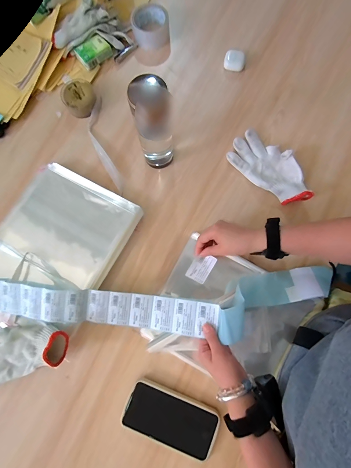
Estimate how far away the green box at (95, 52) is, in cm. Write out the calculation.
Edges: (79, 61), (107, 42)
Real span parallel to the image plane ≈ 8.3 cm
Apparent span = √((107 - 79)² + (61 - 42)²) = 34 px
Focal length ≈ 240 px
Distance from the camera = focal length × real span / apparent span = 240 × 8.3 / 34 = 58.6 cm
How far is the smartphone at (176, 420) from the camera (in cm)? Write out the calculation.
Edges: (127, 401), (216, 439)
Real span parallel to the image plane ≈ 17.0 cm
Apparent span = √((216 - 127)² + (439 - 401)²) = 97 px
Distance from the camera = focal length × real span / apparent span = 240 × 17.0 / 97 = 42.1 cm
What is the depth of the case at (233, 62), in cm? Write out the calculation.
Edges: (234, 49), (234, 72)
Real span parallel to the image plane ≈ 5.4 cm
Apparent span = 72 - 49 = 23 px
Distance from the camera = focal length × real span / apparent span = 240 × 5.4 / 23 = 56.3 cm
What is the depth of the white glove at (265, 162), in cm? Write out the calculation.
Edges: (234, 139), (313, 196)
Real span parallel to the image plane ≈ 20.5 cm
Apparent span = √((313 - 234)² + (196 - 139)²) = 97 px
Distance from the camera = focal length × real span / apparent span = 240 × 20.5 / 97 = 50.7 cm
